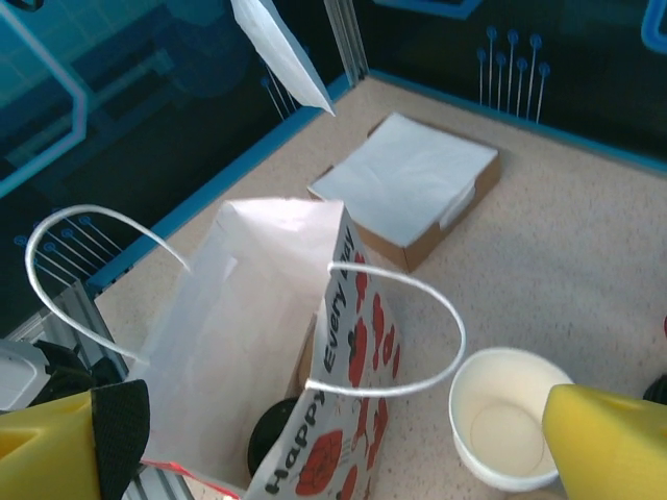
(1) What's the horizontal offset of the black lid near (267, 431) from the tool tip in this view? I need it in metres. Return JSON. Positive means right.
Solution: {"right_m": -0.064}
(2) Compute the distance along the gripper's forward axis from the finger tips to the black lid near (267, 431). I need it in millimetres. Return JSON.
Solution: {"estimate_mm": 191}
